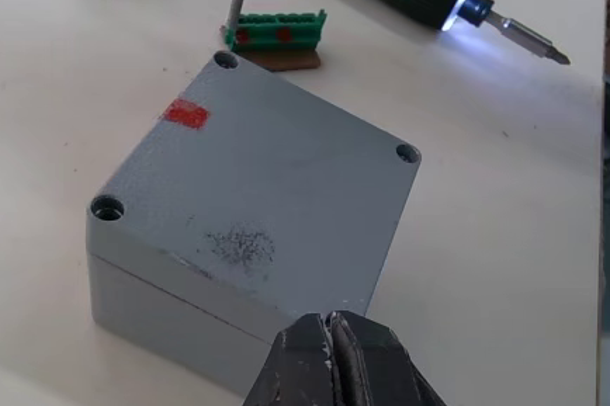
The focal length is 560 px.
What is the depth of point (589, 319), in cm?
23.8
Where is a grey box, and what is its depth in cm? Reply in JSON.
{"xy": [249, 218], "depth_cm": 14.4}
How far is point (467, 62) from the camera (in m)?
0.309
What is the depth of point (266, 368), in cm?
8.0
